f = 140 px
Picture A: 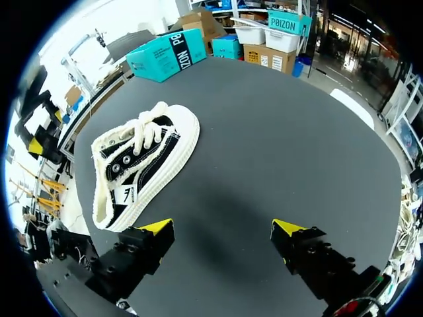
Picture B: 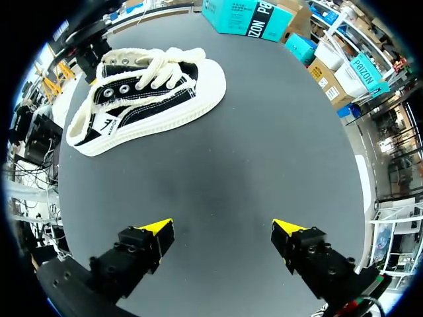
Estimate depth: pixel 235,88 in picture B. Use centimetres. 21.5 centimetres.
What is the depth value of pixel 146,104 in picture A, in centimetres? 33.4 centimetres.
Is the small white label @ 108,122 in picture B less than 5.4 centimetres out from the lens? No.
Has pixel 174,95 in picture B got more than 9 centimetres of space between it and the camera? Yes.
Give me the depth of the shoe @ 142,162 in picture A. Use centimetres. 16.9 centimetres.
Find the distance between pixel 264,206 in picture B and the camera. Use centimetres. 17.8 centimetres.
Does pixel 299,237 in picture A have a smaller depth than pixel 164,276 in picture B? Yes.
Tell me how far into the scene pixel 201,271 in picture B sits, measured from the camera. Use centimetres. 14.6 centimetres.
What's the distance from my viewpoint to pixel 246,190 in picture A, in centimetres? 19.4 centimetres.
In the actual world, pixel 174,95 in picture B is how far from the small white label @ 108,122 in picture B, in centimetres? 8.6 centimetres.
